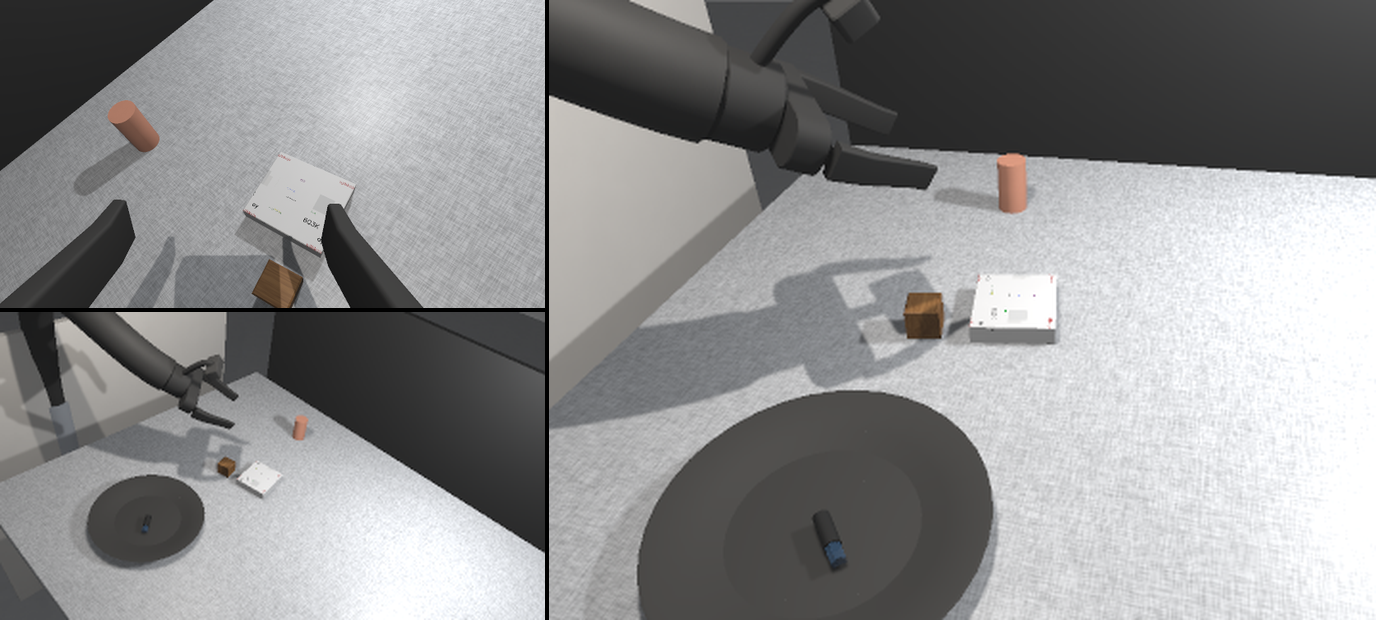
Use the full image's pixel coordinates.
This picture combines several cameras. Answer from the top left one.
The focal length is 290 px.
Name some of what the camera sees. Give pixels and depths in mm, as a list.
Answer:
- box (297, 200): 319 mm
- block (278, 287): 261 mm
- cylinder (133, 126): 358 mm

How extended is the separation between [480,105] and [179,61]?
442mm

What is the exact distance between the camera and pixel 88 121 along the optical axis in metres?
0.45

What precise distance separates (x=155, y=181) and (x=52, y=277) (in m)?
0.31

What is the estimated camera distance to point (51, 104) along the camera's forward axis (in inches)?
19.57

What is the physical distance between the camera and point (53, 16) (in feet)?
1.45

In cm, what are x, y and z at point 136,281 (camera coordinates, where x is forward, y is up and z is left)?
(31.0, -14.6, 15.6)

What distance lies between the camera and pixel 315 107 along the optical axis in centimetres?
41.1

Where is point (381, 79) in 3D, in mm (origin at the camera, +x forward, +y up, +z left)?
(422, 101, -150)

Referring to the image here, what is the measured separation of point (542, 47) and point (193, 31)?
52.0 centimetres

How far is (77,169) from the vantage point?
1.316 ft

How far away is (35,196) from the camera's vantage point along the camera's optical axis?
1.262 ft

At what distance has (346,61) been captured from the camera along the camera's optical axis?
1.470ft

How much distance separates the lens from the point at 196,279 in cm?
30.6
